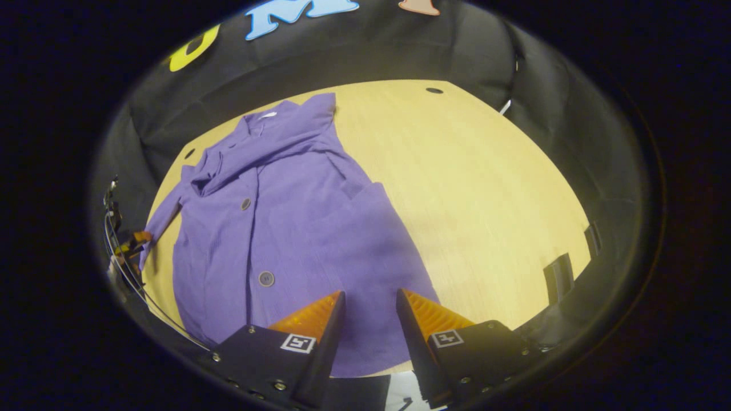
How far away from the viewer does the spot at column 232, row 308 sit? 5.7 inches.
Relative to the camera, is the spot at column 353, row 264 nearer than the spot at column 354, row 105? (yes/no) Yes.
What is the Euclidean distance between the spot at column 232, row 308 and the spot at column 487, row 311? 11.4 inches.
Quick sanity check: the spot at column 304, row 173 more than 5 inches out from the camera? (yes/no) Yes.
